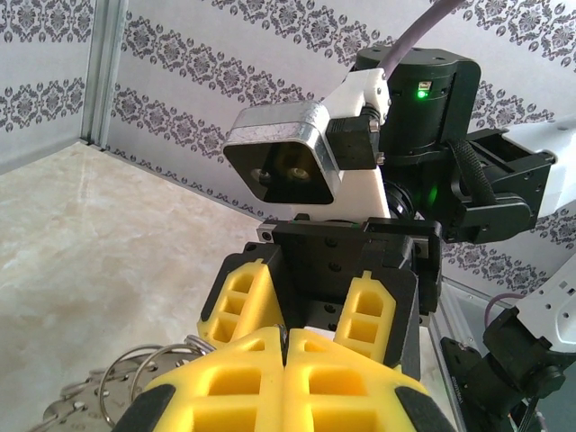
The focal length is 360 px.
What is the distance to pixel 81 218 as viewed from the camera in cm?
49.6

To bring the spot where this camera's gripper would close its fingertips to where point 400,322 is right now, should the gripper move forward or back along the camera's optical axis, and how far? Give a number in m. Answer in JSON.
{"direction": "forward", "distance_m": 0.034}

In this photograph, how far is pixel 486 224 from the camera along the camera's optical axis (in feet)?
0.754

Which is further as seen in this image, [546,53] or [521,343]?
[546,53]

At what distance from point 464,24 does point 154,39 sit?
0.534m

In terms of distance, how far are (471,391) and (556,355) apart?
0.413 ft

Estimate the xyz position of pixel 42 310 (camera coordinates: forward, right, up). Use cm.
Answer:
(36.2, -24.7, -9.5)

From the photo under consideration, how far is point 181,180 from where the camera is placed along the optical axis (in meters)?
0.766

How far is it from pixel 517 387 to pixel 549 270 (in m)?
0.420

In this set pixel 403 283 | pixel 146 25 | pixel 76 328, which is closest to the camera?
pixel 403 283

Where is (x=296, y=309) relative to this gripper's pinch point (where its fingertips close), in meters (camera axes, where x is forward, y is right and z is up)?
(0.105, 0.007, -0.016)

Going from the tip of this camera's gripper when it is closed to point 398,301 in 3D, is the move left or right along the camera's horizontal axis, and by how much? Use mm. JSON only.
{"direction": "right", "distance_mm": 43}

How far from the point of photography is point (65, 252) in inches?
17.15

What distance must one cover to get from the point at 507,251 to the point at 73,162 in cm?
85.0

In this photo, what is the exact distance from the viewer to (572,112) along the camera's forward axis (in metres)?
0.598

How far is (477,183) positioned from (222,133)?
0.567 meters

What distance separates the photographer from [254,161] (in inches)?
5.66

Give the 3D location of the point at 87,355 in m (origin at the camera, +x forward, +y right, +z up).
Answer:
(0.343, -0.190, -0.133)

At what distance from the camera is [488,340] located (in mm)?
462

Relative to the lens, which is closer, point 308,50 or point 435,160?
point 435,160

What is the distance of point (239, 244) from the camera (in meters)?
0.591

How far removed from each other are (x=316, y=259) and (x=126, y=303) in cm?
31.0

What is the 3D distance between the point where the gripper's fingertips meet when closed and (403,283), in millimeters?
65

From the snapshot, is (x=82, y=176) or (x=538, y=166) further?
(x=82, y=176)

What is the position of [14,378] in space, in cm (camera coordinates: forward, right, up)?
(30.2, -23.1, -13.8)

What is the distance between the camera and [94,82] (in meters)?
0.670

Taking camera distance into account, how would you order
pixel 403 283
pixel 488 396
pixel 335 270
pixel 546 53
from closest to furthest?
pixel 403 283
pixel 335 270
pixel 488 396
pixel 546 53
